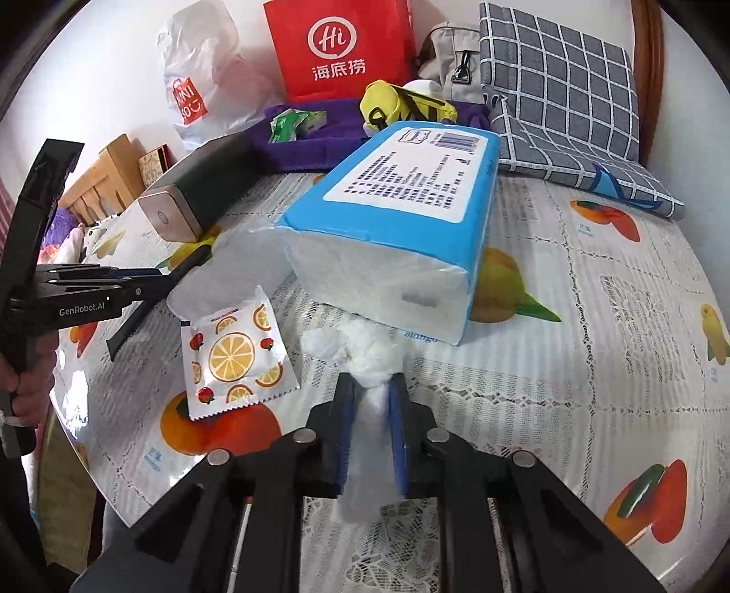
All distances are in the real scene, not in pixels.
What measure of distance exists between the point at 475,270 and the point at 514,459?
0.231 feet

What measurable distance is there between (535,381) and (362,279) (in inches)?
3.83

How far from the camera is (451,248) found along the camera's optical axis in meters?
0.095

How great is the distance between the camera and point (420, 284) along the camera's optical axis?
10.8cm

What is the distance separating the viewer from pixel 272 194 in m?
0.254

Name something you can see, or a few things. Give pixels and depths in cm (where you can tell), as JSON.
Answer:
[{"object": "grey checked cushion", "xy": [561, 91]}, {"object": "blue tissue pack", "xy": [402, 200], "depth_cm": 11.3}, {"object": "fruit-print sachet", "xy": [237, 356], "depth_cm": 13.5}, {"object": "crumpled white tissue", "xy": [365, 351], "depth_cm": 12.7}]

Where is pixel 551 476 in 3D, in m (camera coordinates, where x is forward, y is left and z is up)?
(0.055, -0.049, -0.045)

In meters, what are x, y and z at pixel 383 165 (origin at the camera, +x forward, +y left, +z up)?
(0.136, -0.006, 0.077)

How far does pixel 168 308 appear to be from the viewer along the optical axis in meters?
0.178

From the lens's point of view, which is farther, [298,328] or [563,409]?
[298,328]

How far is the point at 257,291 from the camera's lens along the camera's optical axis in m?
0.164

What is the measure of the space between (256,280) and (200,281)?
0.181 feet

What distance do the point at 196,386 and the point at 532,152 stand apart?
1.093 ft

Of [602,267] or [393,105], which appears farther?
[393,105]

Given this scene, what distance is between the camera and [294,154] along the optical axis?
0.827 feet

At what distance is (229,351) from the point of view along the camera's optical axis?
0.446 ft

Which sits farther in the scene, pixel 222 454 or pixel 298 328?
pixel 298 328

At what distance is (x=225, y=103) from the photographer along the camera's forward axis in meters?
0.351
